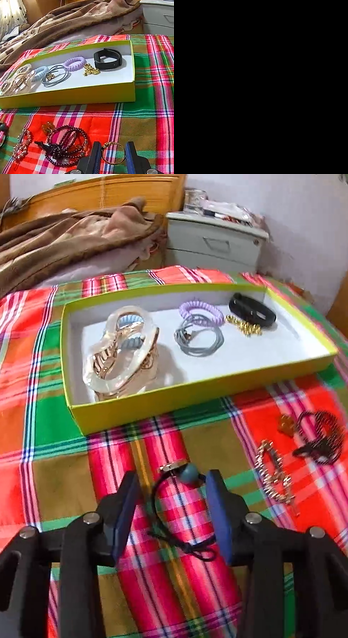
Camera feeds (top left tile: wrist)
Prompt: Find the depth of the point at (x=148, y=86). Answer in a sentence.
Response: The z-distance from the camera to the point at (x=148, y=86) is 19.4 centimeters.

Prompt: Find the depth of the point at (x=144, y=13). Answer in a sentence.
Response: The z-distance from the camera to the point at (x=144, y=13) is 75.4 centimeters.

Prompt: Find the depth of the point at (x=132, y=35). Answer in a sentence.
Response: The z-distance from the camera to the point at (x=132, y=35) is 36.7 centimeters.

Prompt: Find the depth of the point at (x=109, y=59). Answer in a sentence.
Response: The z-distance from the camera to the point at (x=109, y=59) is 28.7 centimeters.

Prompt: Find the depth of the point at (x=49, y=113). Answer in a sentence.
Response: The z-distance from the camera to the point at (x=49, y=113) is 20.7 centimeters.

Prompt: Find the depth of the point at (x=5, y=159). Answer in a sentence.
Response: The z-distance from the camera to the point at (x=5, y=159) is 16.2 centimeters.

